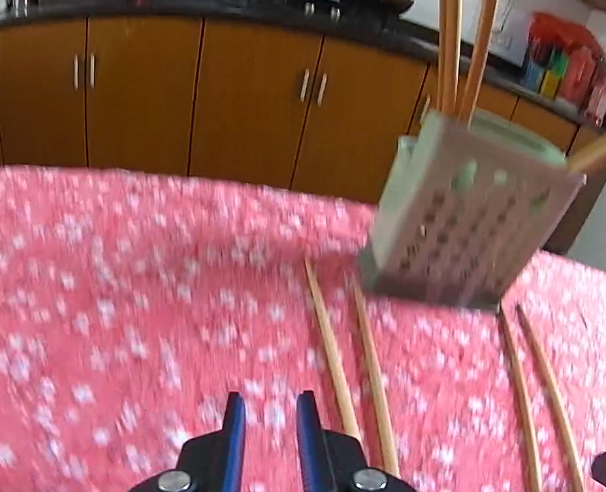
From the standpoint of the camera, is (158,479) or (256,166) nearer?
(158,479)

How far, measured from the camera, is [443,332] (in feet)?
0.93

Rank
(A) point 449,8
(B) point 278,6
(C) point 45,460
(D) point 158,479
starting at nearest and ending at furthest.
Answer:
(D) point 158,479, (C) point 45,460, (A) point 449,8, (B) point 278,6

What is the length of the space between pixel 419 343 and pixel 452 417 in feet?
0.20

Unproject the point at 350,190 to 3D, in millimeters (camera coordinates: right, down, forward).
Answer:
(185, -217, 1532)

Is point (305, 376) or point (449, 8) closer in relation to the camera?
point (449, 8)

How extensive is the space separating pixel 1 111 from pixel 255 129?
945 millimetres

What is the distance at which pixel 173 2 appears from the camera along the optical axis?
1.11 meters

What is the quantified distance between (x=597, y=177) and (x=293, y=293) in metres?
1.99

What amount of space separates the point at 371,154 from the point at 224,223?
121.1 centimetres

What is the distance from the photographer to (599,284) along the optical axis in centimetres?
44.4

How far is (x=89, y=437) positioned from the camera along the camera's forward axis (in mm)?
156

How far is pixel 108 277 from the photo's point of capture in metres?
0.25

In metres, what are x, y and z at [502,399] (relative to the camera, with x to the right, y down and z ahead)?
(0.140, 0.099, 0.238)

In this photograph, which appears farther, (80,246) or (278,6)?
(278,6)

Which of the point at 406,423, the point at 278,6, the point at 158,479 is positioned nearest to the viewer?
the point at 158,479

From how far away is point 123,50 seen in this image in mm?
1089

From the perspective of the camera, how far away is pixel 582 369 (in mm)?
287

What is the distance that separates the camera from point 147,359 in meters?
0.20

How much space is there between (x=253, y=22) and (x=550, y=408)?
1.24 m

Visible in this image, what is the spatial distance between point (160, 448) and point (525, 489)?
212 millimetres

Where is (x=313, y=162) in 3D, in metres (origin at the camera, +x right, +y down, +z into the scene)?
(0.041, -0.306, 1.440)

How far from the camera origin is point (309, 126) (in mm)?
1354
